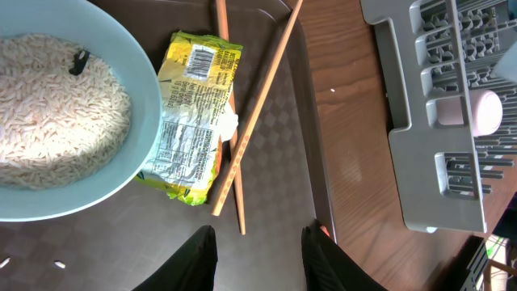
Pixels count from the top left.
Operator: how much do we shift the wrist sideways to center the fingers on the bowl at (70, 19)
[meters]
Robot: left 0.11 meters
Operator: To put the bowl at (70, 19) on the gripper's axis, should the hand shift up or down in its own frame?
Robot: up
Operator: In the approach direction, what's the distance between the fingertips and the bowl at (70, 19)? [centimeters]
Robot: 10 centimeters
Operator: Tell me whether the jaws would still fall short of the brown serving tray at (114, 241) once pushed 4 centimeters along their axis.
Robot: yes
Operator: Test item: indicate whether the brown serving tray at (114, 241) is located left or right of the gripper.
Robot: left
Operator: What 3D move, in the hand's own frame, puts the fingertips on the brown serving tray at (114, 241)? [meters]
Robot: left 0.11 meters, then down 0.07 meters, then forward 0.07 meters
